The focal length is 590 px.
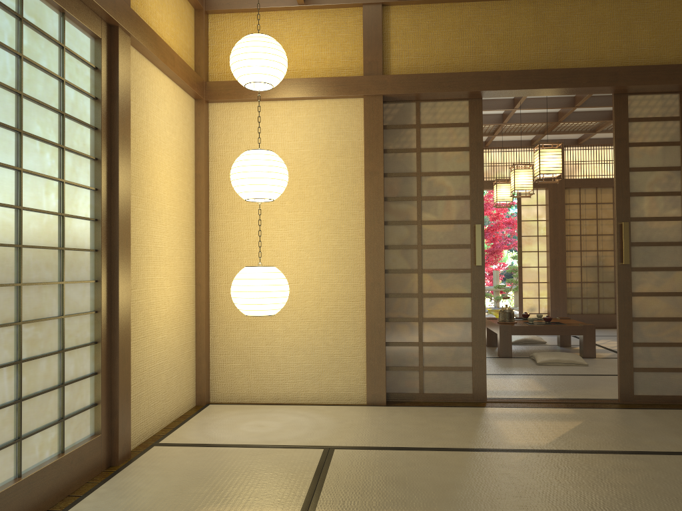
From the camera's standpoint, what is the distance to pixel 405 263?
14.4 ft

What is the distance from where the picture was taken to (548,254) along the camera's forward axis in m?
9.37

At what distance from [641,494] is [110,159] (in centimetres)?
291

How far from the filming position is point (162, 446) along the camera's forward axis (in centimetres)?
325

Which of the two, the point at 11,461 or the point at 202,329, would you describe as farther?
the point at 202,329

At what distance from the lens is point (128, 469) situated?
2.88 m

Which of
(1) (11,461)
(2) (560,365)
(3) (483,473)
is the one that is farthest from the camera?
(2) (560,365)

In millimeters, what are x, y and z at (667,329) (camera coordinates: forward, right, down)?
(4223, 2336, 526)

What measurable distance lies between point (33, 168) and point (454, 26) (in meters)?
3.08

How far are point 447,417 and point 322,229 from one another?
5.15 feet

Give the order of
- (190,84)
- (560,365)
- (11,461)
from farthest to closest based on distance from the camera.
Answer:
(560,365), (190,84), (11,461)

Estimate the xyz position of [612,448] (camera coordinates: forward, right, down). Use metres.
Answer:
(3.15, 1.45, 1.03)

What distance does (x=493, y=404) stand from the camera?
166 inches

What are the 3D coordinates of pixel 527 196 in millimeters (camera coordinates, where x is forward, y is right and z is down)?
(6897, 2181, -688)

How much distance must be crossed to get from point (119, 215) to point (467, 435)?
227 centimetres

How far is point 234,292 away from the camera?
3562 mm

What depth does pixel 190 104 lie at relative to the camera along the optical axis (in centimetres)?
423

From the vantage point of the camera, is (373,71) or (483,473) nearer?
(483,473)

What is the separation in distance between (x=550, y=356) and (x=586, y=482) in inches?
132

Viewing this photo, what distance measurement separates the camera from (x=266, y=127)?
438 cm

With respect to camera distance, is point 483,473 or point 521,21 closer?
point 483,473

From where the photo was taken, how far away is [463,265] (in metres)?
4.36

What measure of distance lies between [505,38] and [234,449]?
130 inches
